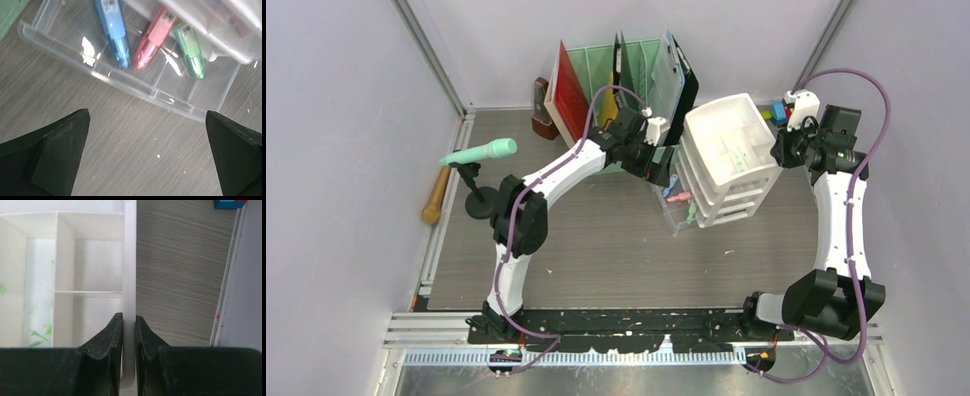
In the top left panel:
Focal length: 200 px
Question: Estimate the left/right move needed to align the gripper with the blue pen at 113,27.
Answer: The lateral move that lines the hand up with the blue pen at 113,27 is 38 mm left.

Question: Estimate the left/right move needed to align the gripper with the green pen at 190,50.
Answer: The lateral move that lines the hand up with the green pen at 190,50 is 58 mm right.

Question: Estimate the left/right move needed to align the gripper with the pink pen at 153,39.
Answer: The lateral move that lines the hand up with the pink pen at 153,39 is 7 mm right.

